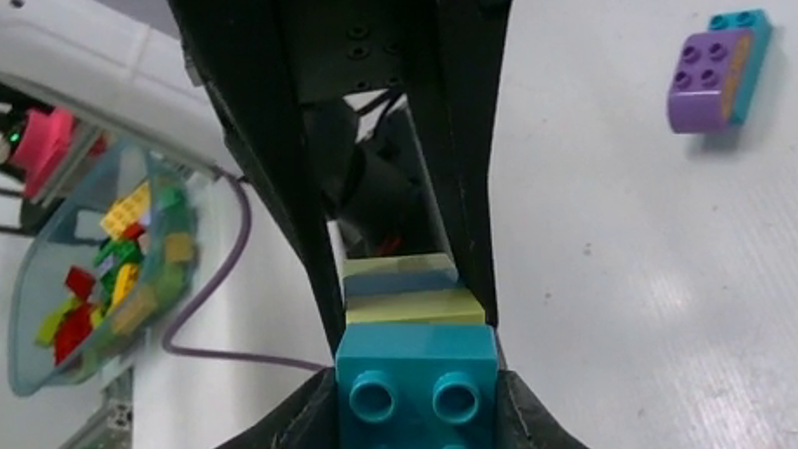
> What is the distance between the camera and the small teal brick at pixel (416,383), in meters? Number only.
0.132
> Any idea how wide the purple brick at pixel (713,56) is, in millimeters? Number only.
36
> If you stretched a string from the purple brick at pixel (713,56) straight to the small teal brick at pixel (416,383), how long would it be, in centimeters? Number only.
32.4
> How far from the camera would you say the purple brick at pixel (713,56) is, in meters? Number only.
0.375
